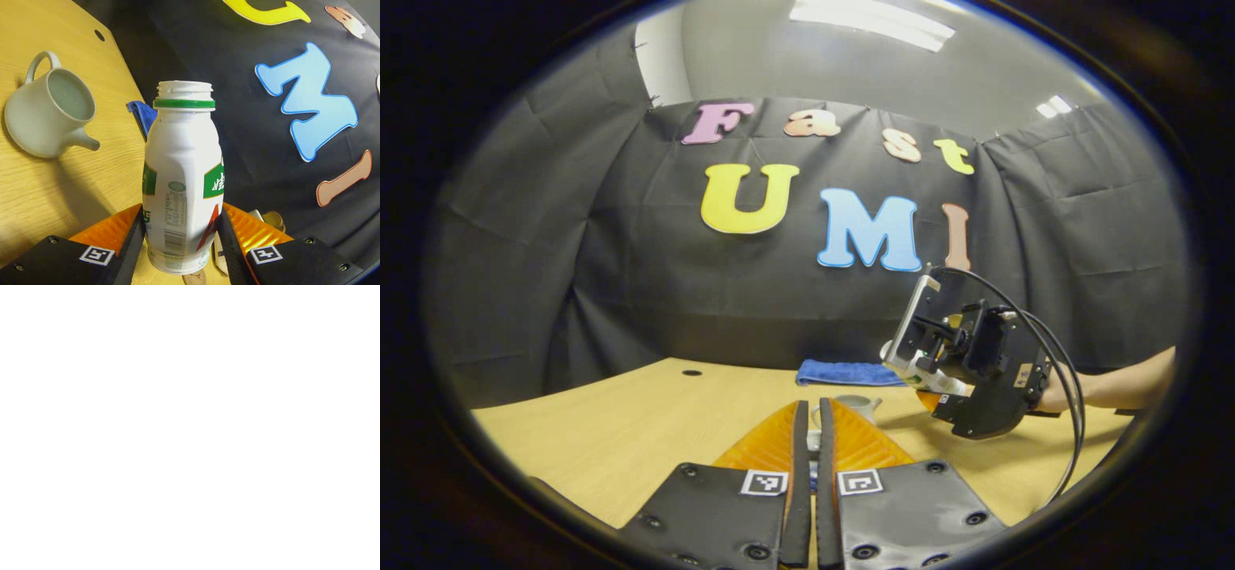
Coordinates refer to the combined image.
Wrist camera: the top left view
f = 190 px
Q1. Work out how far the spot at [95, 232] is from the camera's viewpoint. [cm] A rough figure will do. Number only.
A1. 9

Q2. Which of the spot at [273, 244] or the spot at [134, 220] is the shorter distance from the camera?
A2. spot at [273, 244]

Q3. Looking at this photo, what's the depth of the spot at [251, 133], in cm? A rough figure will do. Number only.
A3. 49

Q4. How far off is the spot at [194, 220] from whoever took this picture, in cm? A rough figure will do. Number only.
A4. 10

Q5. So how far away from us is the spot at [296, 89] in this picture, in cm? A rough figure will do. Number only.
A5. 45

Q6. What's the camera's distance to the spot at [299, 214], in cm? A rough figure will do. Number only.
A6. 51

